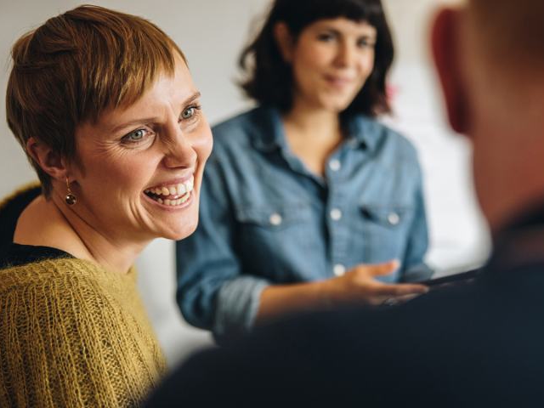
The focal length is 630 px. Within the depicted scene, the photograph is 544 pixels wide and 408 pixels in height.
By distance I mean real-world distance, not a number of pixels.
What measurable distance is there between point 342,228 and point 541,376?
39.6 inches

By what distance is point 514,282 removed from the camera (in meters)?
0.32

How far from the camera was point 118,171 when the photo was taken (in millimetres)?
804

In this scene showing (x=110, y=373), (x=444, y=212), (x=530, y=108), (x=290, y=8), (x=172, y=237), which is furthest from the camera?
(x=444, y=212)

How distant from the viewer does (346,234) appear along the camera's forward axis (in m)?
1.33

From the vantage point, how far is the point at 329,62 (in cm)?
128

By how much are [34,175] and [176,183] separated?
14.9 inches

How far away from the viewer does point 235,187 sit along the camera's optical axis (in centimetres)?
128

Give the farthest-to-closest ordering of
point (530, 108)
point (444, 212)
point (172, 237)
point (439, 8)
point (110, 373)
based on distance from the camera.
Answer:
point (444, 212), point (172, 237), point (110, 373), point (439, 8), point (530, 108)

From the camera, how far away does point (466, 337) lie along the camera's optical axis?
33 centimetres

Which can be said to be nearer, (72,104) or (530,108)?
(530,108)

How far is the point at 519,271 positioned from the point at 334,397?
0.12 m

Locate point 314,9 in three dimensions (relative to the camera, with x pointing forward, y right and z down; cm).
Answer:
(125, 8, -39)

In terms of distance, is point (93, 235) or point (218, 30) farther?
point (218, 30)

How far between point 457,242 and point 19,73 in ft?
6.17

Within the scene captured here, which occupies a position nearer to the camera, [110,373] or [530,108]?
[530,108]

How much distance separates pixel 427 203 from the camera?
227 cm

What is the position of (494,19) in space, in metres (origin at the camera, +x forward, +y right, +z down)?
(0.37, 0.13, -0.11)

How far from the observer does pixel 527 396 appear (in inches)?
12.9

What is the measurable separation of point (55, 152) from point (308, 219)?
63cm

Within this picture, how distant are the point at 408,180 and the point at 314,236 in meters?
0.28

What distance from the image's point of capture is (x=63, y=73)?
0.74m

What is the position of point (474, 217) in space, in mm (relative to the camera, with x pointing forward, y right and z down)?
(2323, 755, 49)
